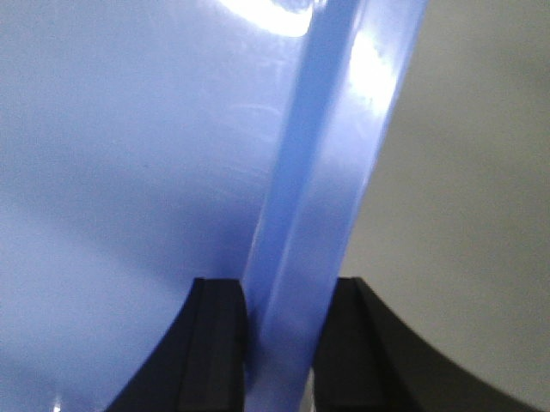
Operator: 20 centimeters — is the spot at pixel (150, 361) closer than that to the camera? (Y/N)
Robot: Y
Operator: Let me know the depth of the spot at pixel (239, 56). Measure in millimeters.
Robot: about 139 millimeters
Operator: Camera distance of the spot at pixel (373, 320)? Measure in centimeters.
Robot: about 8.7 centimeters
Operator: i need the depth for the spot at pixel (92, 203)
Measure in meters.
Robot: about 0.153 meters
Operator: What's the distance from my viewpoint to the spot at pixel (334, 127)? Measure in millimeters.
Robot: about 100 millimeters
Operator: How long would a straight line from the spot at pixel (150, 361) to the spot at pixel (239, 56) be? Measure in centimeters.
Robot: about 9.8 centimeters
